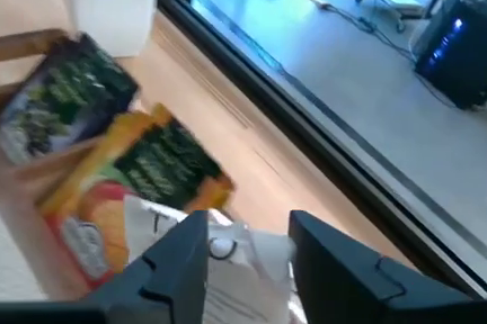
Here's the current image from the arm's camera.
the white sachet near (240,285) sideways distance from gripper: 0.004 meters to the left
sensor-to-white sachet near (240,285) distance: 0.098 meters
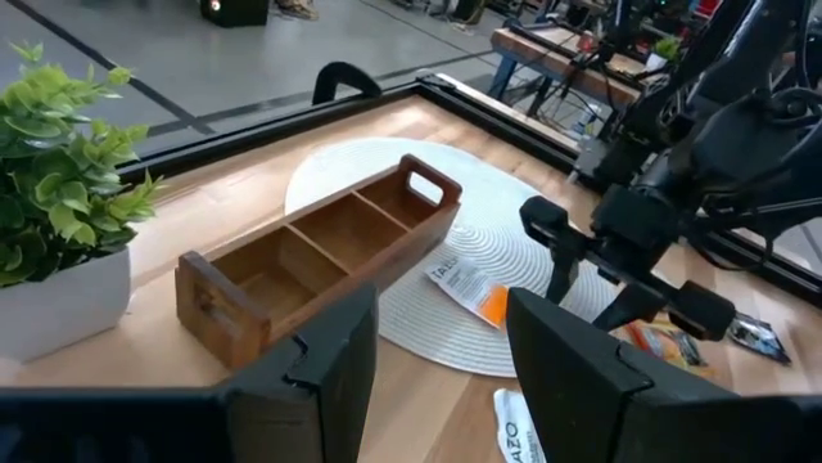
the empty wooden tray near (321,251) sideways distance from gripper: 0.077 meters to the left
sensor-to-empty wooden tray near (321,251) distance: 0.301 meters
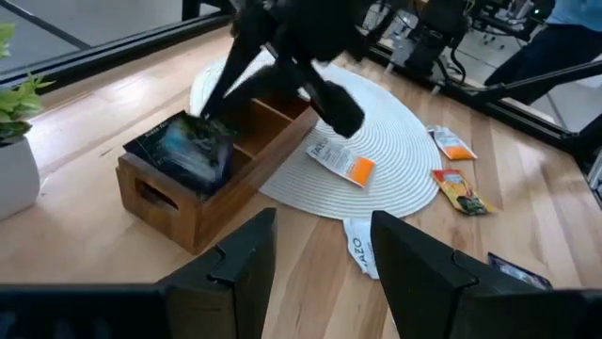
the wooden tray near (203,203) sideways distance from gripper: 0.082 meters to the left
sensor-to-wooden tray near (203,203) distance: 0.221 meters
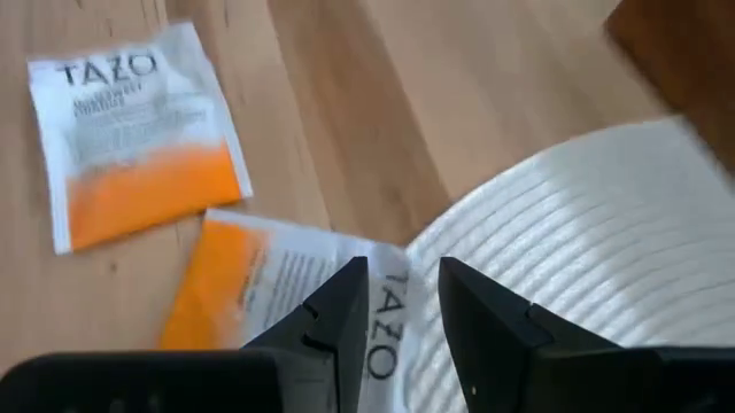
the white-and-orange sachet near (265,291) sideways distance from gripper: 0.045 meters to the left
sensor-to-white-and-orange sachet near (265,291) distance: 0.121 meters
